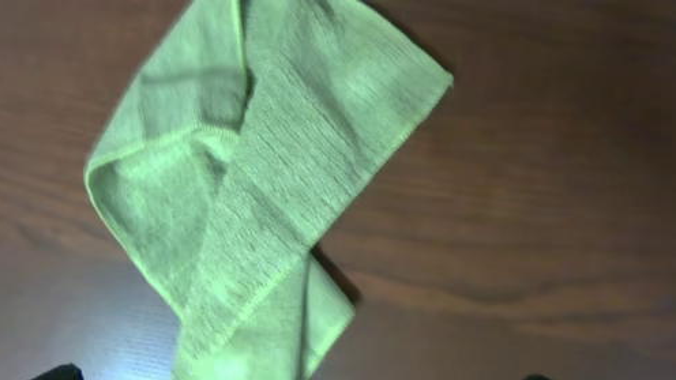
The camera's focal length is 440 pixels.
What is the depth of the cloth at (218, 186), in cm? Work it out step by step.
Real size ≈ 15.1 cm
Opposite edges: (101, 137), (323, 231)
Size in the image = √((323 - 101)² + (231 - 137)²) = 241 px
Distance from the camera = focal length × real size / size in the image = 440 × 15.1 / 241 = 27.6 cm
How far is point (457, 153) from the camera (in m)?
0.291
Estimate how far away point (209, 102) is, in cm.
27.0
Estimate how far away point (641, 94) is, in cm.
28.3
